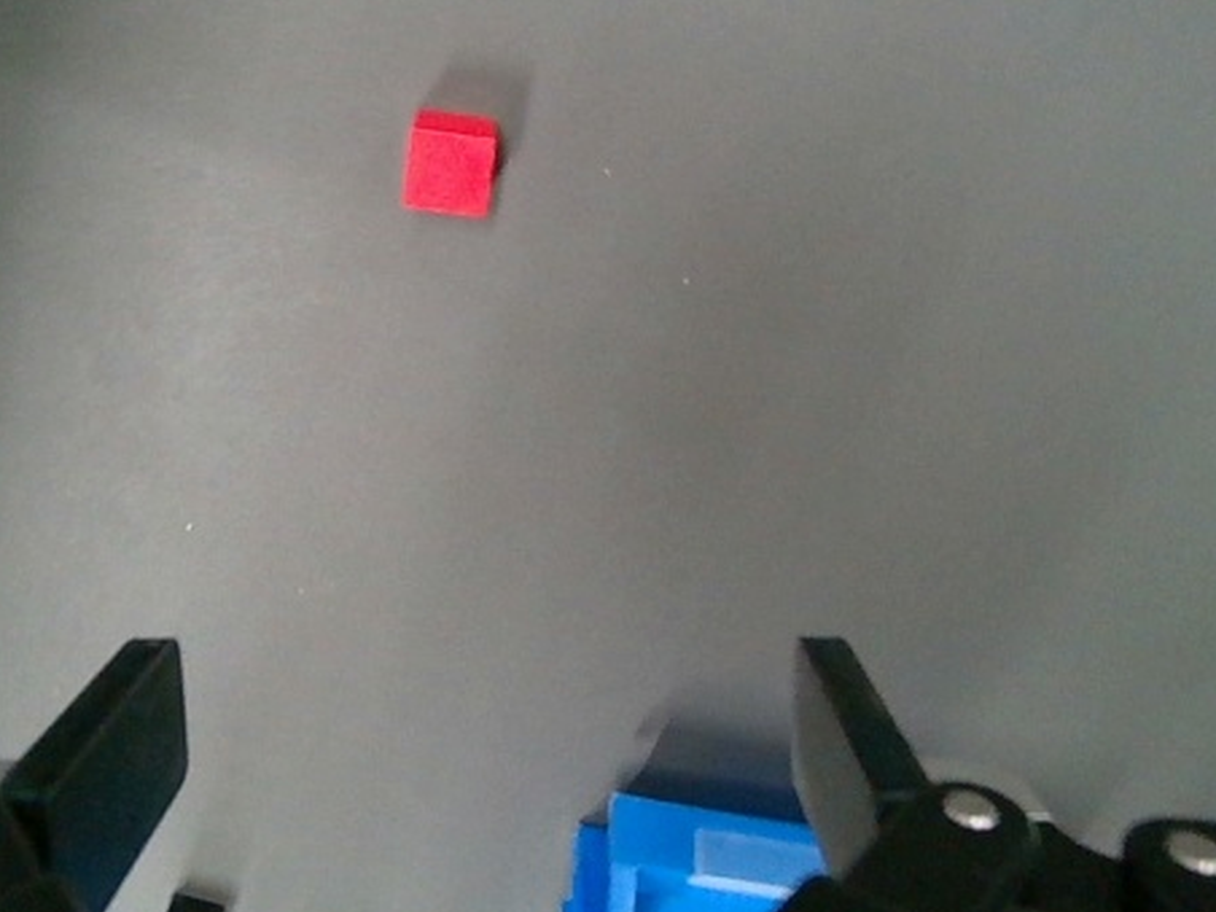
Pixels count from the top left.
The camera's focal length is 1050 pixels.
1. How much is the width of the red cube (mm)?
36 mm
